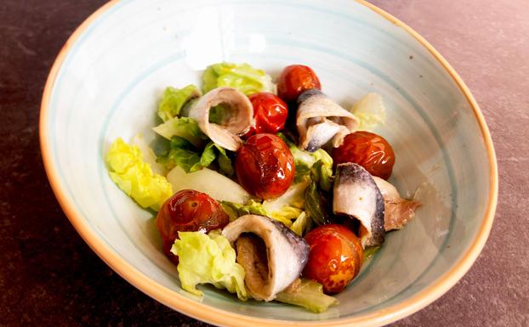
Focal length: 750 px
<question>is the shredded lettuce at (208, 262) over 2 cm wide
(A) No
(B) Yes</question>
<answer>(B) Yes</answer>
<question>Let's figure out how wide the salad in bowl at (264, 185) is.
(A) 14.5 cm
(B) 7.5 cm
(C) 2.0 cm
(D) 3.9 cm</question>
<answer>(A) 14.5 cm</answer>
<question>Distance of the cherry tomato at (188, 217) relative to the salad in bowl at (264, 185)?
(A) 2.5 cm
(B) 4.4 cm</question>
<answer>(B) 4.4 cm</answer>
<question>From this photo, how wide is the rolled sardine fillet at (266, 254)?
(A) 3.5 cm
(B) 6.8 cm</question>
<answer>(A) 3.5 cm</answer>
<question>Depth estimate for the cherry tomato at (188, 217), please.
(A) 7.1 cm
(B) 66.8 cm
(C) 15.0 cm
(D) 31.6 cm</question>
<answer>(D) 31.6 cm</answer>
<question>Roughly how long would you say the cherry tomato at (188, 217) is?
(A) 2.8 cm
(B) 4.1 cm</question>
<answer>(A) 2.8 cm</answer>
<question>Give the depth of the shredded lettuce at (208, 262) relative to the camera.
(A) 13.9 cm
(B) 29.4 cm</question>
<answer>(B) 29.4 cm</answer>
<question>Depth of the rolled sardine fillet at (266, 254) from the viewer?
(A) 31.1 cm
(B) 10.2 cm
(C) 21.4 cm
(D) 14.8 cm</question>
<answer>(A) 31.1 cm</answer>
